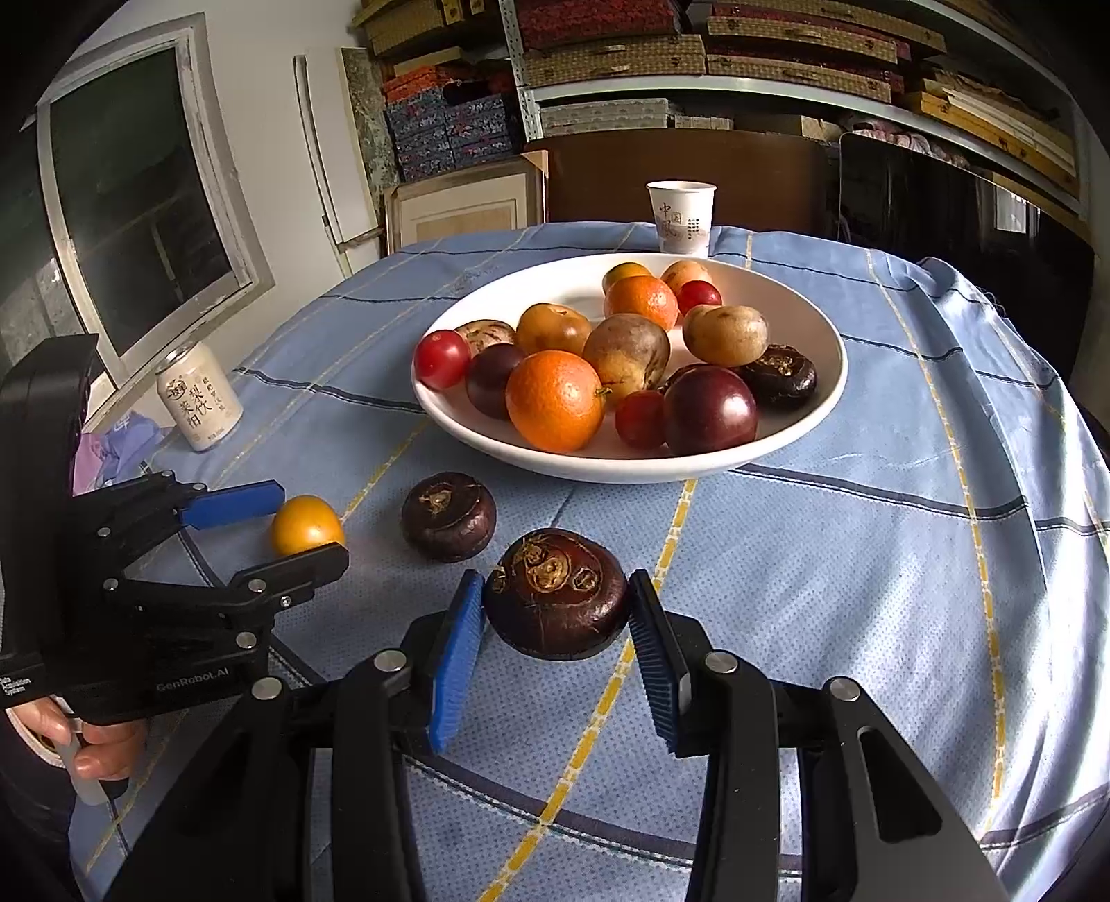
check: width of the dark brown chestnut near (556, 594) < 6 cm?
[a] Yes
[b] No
a
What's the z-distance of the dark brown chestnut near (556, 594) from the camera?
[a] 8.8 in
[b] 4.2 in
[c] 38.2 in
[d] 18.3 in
b
